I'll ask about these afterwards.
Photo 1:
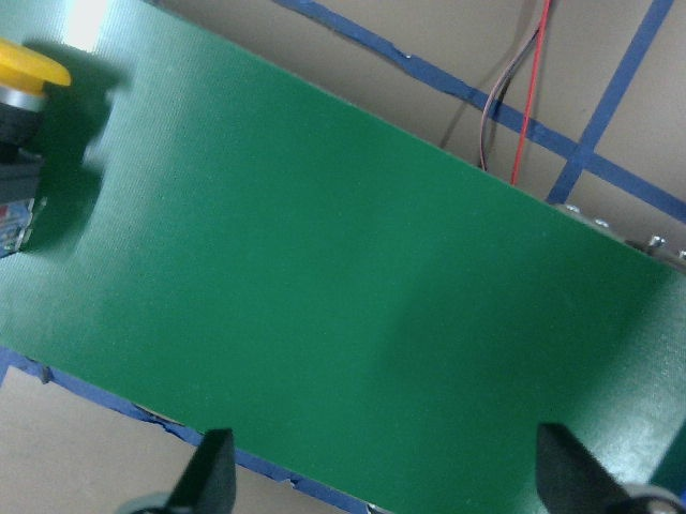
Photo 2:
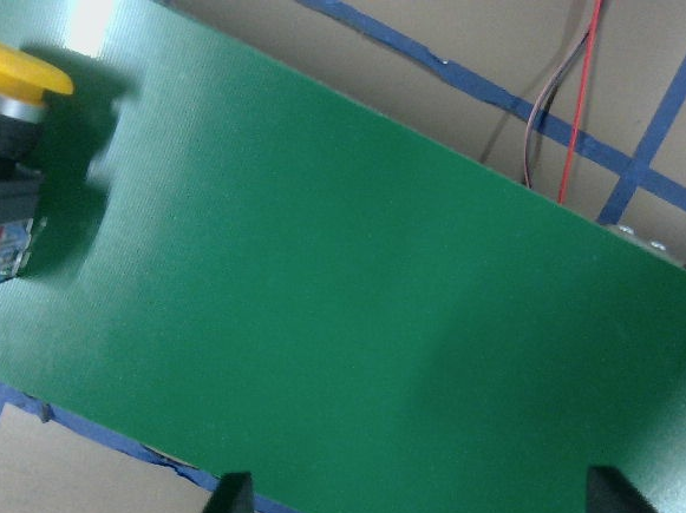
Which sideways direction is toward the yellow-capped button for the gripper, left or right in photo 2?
Left
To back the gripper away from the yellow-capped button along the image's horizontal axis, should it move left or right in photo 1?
Right
